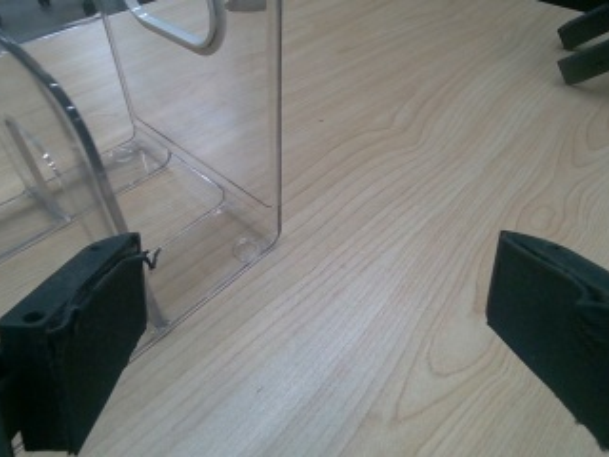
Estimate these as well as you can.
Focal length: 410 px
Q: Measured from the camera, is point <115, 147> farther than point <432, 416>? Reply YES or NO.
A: YES
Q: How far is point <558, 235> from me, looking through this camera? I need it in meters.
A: ~0.250 m
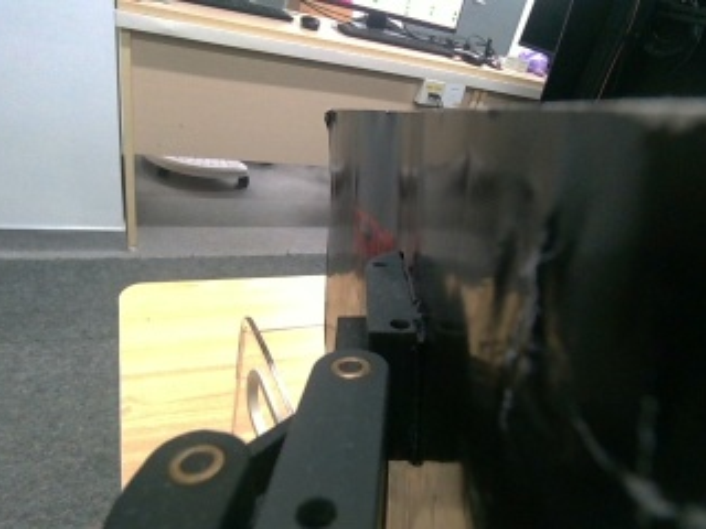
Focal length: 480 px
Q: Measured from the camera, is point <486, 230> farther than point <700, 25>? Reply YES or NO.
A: NO
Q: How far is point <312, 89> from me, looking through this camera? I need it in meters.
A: ~1.558 m
